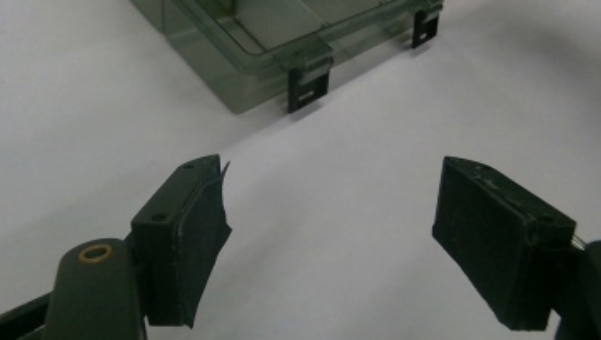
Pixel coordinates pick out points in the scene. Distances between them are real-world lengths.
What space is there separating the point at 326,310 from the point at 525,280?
3.48 inches

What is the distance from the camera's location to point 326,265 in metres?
0.156

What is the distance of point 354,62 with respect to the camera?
234 mm

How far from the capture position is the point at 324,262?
0.157 metres

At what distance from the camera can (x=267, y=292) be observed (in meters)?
0.143

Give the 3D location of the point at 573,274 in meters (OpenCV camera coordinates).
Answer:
(0.053, 0.020, 0.070)

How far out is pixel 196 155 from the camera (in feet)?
0.540

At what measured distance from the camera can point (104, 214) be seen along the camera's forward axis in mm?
139

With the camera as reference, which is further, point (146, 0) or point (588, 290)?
point (146, 0)

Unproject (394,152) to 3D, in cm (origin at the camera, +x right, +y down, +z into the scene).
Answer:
(5.3, -1.0, 20.4)

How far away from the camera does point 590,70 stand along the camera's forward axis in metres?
0.322

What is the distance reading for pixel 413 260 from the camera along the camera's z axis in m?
0.171

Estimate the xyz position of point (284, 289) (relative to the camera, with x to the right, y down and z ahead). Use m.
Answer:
(-0.006, 0.048, 0.145)

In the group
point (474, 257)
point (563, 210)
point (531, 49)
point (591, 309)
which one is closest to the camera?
point (591, 309)

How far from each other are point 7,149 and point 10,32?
0.218 feet

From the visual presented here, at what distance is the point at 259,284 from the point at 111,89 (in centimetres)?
11.4

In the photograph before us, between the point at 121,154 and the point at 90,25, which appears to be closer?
the point at 121,154

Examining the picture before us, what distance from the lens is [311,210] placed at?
0.551ft

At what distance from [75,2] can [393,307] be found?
0.220 metres

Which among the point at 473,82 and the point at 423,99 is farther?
the point at 473,82

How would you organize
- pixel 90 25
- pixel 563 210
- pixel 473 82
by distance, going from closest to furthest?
pixel 90 25 < pixel 563 210 < pixel 473 82

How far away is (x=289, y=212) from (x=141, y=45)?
0.118 metres
